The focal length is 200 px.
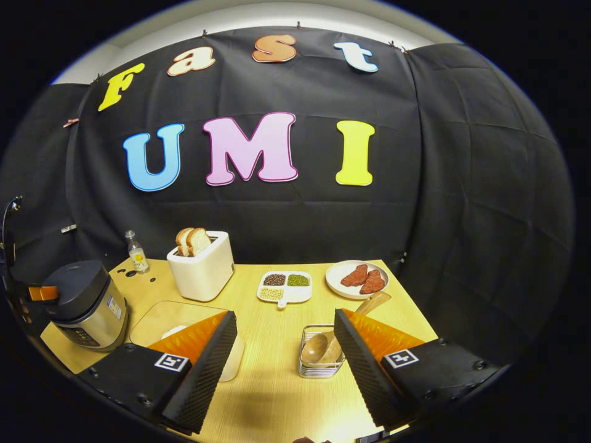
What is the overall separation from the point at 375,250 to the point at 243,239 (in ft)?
2.086

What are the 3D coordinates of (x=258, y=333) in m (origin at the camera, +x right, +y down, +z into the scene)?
(-0.082, 0.295, 0.384)

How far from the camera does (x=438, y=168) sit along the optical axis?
2.424ft

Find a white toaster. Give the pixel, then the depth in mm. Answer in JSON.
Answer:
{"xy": [199, 271], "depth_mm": 459}

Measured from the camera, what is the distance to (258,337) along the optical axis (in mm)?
372

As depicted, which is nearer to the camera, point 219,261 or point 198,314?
point 198,314

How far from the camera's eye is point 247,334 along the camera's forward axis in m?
0.379

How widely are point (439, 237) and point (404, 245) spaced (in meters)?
0.225

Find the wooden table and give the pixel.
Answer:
[269,394]

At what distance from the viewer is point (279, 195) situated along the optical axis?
0.774 m

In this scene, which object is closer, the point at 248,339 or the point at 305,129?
the point at 248,339

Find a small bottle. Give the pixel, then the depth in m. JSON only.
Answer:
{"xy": [136, 252], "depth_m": 0.565}

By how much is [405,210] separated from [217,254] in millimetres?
874

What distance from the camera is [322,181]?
786 mm

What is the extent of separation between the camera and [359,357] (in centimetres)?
7.8

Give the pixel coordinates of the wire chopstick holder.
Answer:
[321,367]

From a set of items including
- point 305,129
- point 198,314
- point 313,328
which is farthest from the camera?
point 305,129

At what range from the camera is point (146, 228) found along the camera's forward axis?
706 millimetres

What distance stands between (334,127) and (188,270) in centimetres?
79.1

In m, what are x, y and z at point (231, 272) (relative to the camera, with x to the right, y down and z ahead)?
(-0.217, 0.200, 0.634)

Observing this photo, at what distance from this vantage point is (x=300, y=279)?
609 millimetres
